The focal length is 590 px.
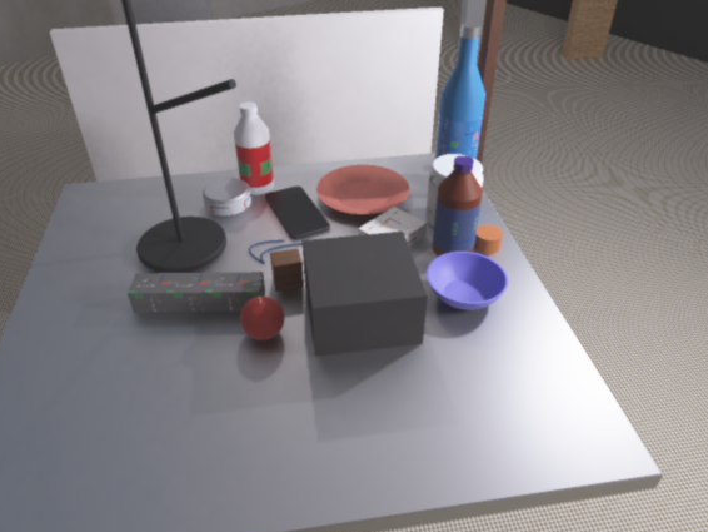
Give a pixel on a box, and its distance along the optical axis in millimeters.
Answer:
(194, 292), 845 millimeters

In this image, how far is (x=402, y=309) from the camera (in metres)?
0.771

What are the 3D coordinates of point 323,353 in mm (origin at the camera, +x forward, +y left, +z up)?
(800, 42, -119)

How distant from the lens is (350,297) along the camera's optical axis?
760 millimetres

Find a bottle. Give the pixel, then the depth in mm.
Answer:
(462, 100), 994 mm

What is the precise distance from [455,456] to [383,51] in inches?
37.33

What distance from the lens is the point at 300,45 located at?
128.3cm

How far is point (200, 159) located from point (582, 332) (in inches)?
46.17

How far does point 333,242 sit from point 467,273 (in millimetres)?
222

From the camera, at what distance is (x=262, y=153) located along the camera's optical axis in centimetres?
107.0

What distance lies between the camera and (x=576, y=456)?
2.244 feet

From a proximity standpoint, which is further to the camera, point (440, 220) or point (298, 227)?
point (298, 227)

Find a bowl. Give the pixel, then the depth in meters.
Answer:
[467, 279], 0.918 meters

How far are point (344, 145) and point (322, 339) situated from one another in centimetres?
77.8

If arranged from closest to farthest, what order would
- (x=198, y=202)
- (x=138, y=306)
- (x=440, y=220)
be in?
(x=138, y=306), (x=440, y=220), (x=198, y=202)

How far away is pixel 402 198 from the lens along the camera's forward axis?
1076mm

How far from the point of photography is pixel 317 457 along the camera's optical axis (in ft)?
2.239

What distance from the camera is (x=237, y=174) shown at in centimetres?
117.6

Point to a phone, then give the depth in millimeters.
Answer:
(297, 212), 1057 millimeters

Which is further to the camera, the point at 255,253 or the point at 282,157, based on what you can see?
the point at 282,157

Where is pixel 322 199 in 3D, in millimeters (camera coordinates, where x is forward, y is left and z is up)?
(1069, 58, 120)
